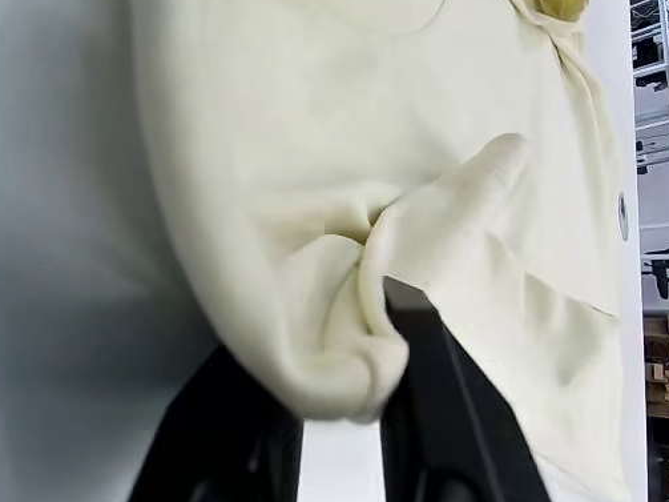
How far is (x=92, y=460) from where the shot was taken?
81mm

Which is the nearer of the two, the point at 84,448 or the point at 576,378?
the point at 84,448

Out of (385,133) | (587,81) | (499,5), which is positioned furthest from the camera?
(587,81)

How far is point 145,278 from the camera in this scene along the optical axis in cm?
9.2

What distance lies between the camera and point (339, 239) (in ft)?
0.34

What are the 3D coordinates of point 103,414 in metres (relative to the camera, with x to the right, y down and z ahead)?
(-0.047, 0.034, 0.083)

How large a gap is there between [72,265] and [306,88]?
0.07 m

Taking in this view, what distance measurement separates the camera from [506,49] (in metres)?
0.22

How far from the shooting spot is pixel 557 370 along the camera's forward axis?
0.21 m

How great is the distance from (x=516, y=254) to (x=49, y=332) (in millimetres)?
175

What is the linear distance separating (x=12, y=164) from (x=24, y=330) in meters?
0.03

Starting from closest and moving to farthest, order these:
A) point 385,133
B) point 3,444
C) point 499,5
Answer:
point 3,444
point 385,133
point 499,5

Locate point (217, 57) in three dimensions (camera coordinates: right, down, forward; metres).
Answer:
(-0.028, -0.046, 0.098)

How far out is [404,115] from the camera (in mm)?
141

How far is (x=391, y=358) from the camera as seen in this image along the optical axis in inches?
2.49

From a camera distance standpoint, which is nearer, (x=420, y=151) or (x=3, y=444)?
(x=3, y=444)

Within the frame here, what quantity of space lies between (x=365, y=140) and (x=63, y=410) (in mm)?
100

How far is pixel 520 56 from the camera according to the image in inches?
9.23

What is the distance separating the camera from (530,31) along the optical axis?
9.73 inches

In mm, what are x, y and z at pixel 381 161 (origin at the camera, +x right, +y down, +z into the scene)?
(15, -28, 127)

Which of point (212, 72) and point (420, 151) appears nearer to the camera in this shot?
point (212, 72)

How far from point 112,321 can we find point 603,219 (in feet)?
1.25

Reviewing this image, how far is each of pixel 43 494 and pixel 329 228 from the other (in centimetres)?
7.9
